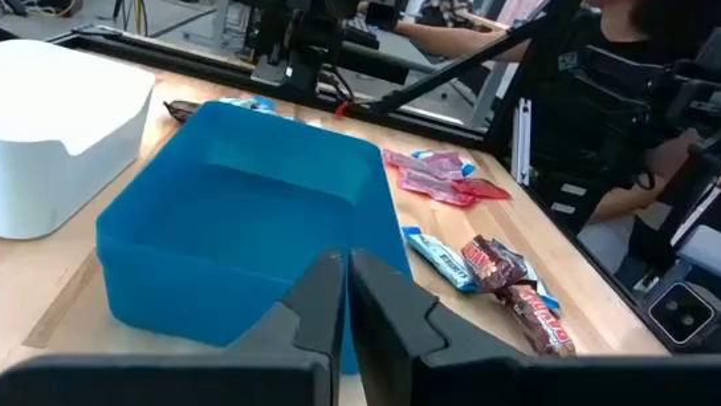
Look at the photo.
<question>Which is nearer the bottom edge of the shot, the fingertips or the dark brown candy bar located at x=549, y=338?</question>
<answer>The dark brown candy bar located at x=549, y=338 is closer to the bottom edge than the fingertips.</answer>
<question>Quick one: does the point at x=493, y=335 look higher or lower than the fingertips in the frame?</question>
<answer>The point at x=493, y=335 is lower in the frame.</answer>
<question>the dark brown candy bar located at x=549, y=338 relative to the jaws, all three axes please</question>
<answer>It needs 169 millimeters right, 157 millimeters down and 164 millimeters forward.</answer>
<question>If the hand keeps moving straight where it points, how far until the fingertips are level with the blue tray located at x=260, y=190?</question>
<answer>Still 313 millimeters.</answer>
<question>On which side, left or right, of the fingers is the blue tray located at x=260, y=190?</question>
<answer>The blue tray located at x=260, y=190? left.</answer>
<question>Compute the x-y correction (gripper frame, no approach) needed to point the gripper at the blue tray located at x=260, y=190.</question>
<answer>To center the blue tray located at x=260, y=190 on the tool axis, the gripper moves 59 millimeters left and 94 millimeters down.</answer>
